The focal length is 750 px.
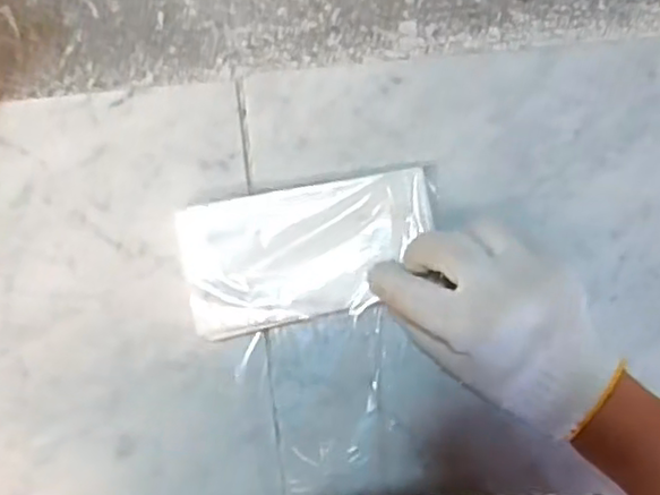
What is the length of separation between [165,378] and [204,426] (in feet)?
0.122

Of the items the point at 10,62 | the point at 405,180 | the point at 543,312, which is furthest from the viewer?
the point at 10,62

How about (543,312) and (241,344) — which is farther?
(241,344)

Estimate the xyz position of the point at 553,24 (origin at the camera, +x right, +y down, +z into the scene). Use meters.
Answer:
(0.147, -0.146, 0.479)

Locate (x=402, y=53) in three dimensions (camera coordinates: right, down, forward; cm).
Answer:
(4.8, -12.4, 48.0)

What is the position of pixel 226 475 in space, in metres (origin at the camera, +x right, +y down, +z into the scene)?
(-0.061, 0.140, 0.462)

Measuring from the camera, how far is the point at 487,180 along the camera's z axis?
0.461 metres

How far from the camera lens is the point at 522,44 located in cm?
47.8

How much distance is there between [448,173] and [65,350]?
0.842ft

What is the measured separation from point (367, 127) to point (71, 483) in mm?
281

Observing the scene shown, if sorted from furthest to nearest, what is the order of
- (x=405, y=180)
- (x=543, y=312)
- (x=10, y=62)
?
(x=10, y=62)
(x=405, y=180)
(x=543, y=312)

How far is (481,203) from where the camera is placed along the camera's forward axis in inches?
18.04

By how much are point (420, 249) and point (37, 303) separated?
0.234 m

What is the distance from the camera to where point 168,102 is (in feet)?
1.563

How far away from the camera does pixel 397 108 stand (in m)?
0.469

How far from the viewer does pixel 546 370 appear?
401 millimetres

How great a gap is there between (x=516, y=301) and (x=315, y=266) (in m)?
0.124

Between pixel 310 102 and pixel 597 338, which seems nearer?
pixel 597 338

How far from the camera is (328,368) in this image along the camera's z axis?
0.459 meters

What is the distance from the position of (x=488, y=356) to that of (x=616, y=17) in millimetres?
251

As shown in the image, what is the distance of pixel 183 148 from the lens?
47.4 centimetres

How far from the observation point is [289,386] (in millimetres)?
461

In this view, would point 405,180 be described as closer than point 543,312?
No
